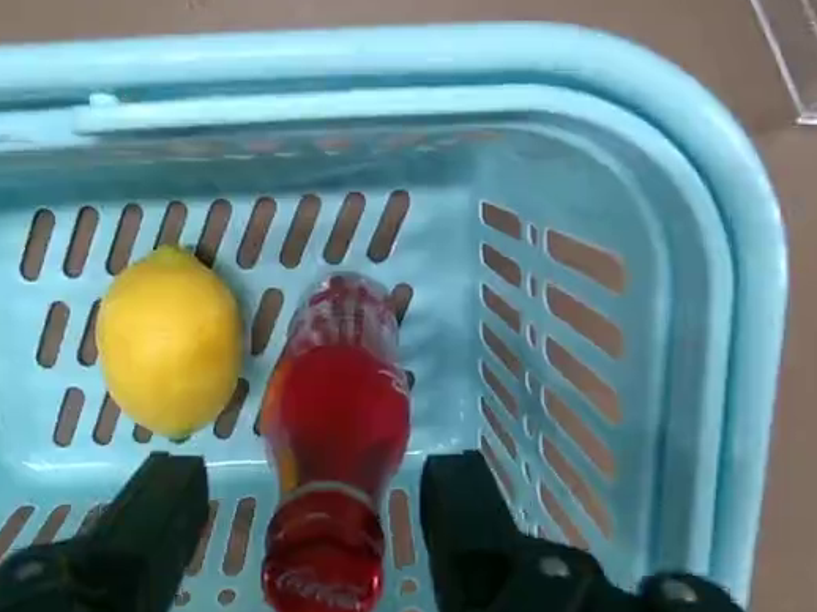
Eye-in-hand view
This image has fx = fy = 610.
width of the larger yellow fruit: 0.073 m
the larger yellow fruit distance to camera: 0.258 m
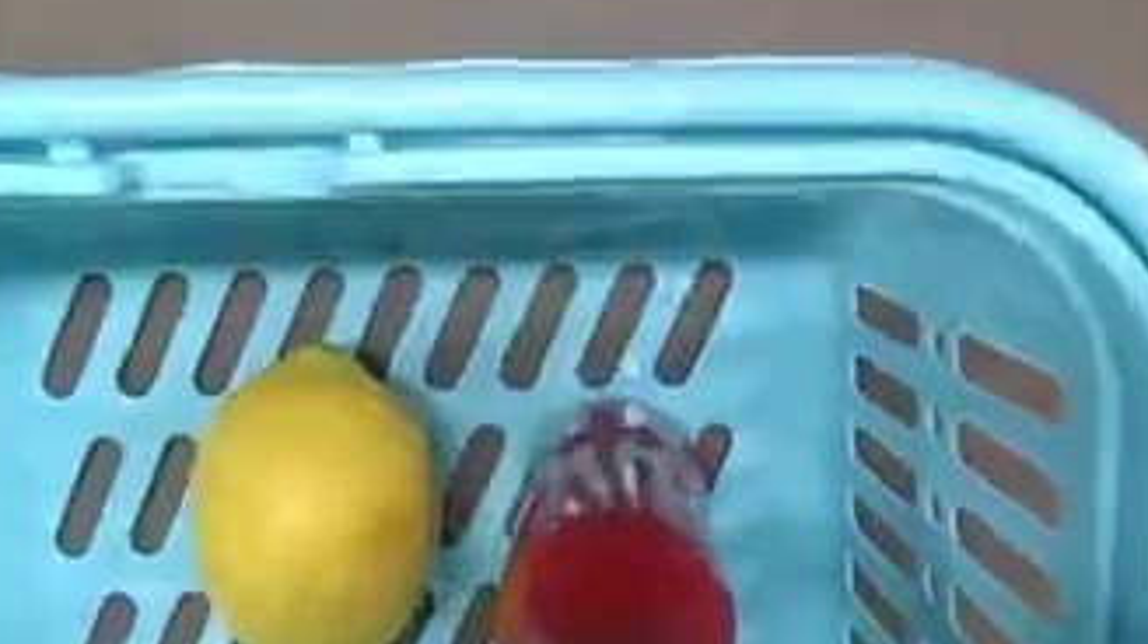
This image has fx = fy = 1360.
the larger yellow fruit at pixel [313, 470] distance to camera: 0.337 m
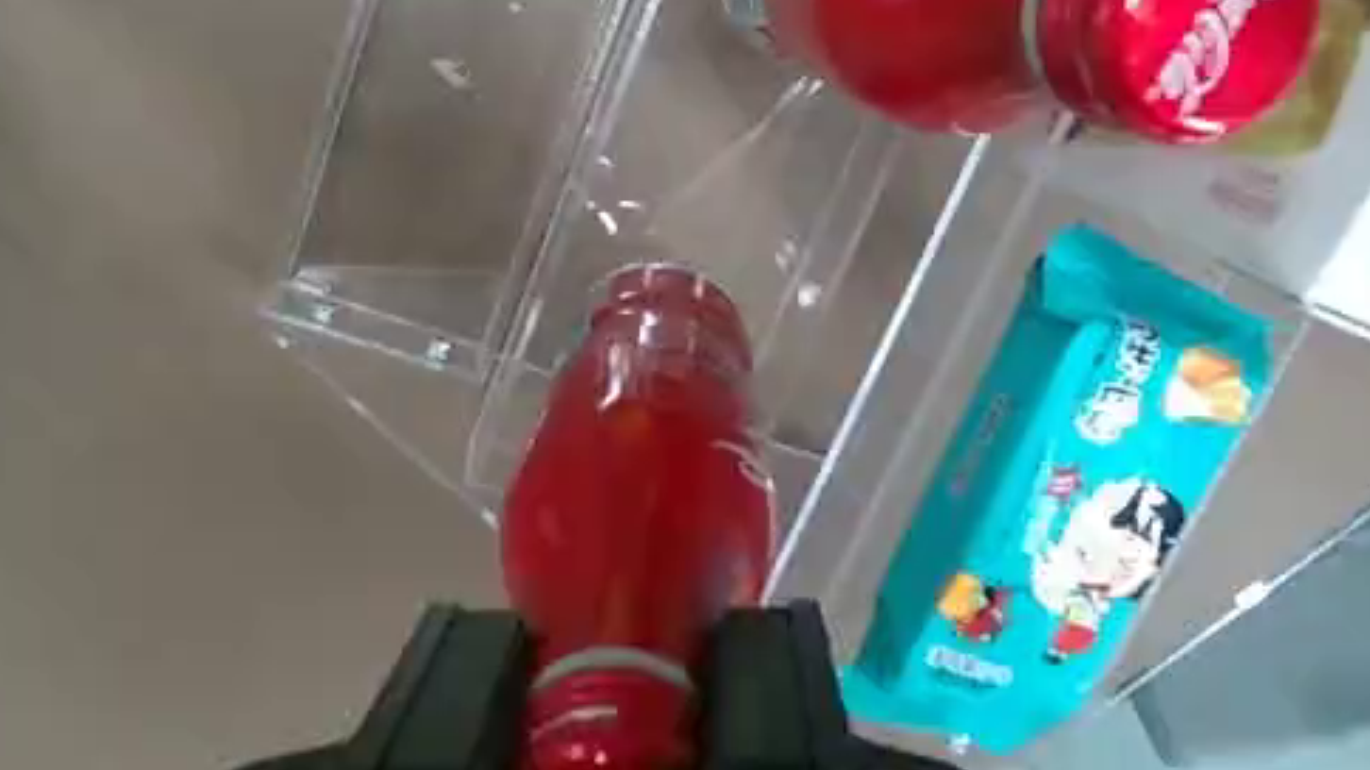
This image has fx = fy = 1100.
the teal packet distance to camera: 0.221 m
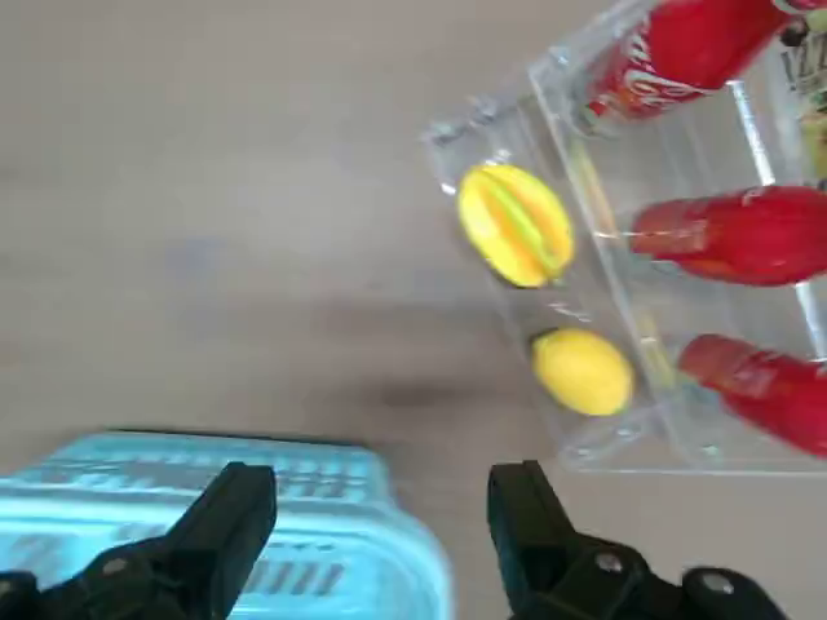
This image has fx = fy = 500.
the yellow fruit at pixel [578, 367] distance to camera: 0.392 m
